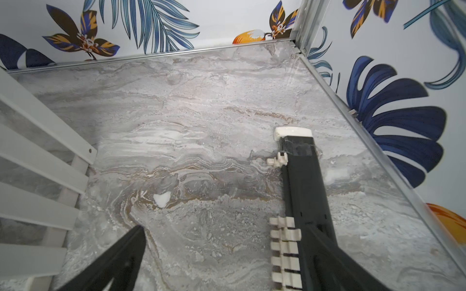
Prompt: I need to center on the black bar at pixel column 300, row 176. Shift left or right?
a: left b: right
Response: b: right

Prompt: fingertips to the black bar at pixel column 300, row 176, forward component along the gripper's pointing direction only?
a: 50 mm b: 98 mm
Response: b: 98 mm

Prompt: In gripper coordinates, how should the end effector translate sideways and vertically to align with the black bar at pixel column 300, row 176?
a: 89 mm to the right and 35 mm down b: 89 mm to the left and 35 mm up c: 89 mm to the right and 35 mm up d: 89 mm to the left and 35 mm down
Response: a: 89 mm to the right and 35 mm down

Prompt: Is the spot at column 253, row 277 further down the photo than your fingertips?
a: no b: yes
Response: b: yes

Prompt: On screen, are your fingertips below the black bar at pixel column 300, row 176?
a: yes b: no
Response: a: yes

